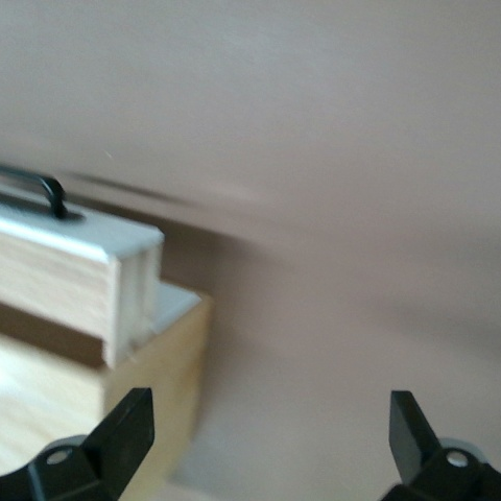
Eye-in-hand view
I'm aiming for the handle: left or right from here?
Left.
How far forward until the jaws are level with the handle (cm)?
About 20.1 cm.
